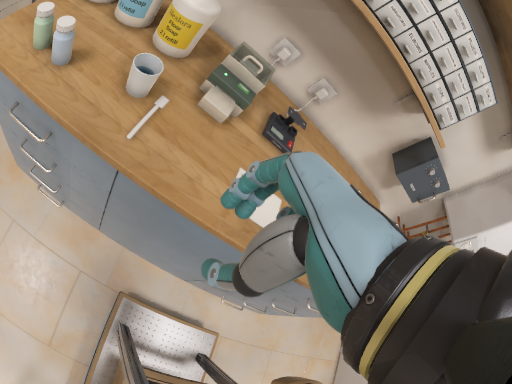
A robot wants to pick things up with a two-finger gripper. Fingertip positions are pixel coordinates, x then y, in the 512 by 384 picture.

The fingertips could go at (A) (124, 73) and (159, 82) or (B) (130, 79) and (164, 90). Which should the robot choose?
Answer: A

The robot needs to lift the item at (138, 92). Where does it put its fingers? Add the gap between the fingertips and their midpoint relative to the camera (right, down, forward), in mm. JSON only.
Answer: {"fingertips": [[123, 75], [159, 86]], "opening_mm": 82, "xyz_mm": [-234, -226, 408]}

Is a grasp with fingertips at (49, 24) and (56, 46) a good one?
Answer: No

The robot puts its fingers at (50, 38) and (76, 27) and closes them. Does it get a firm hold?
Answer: Yes

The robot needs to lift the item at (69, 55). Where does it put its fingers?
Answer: [[49, 34], [79, 33]]

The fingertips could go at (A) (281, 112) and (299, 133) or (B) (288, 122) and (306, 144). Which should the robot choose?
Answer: A

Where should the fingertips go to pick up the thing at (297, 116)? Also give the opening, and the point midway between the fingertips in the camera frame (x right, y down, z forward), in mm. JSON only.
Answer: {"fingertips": [[280, 116], [300, 127]], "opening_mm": 90, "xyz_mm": [108, -215, 706]}

